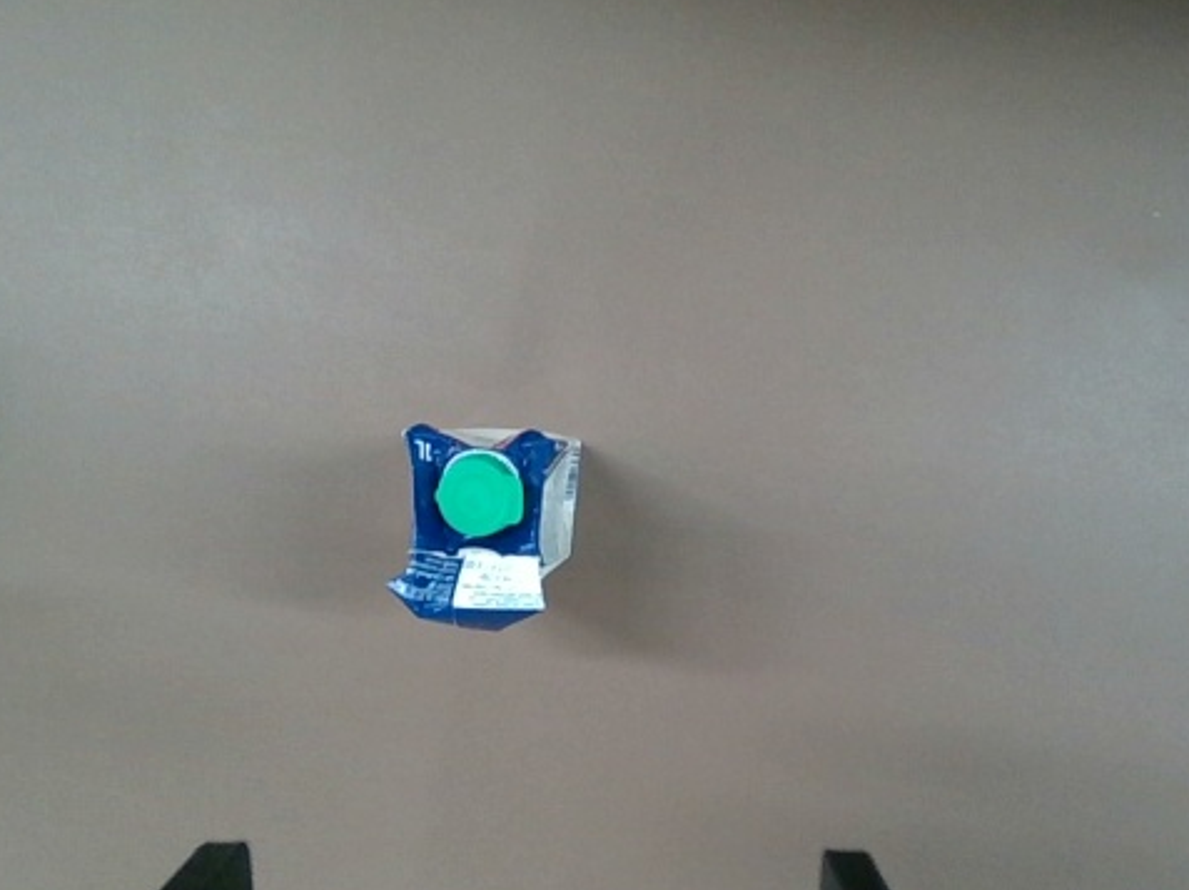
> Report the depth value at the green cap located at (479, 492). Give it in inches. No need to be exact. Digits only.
15
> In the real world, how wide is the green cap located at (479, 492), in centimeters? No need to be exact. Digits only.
3
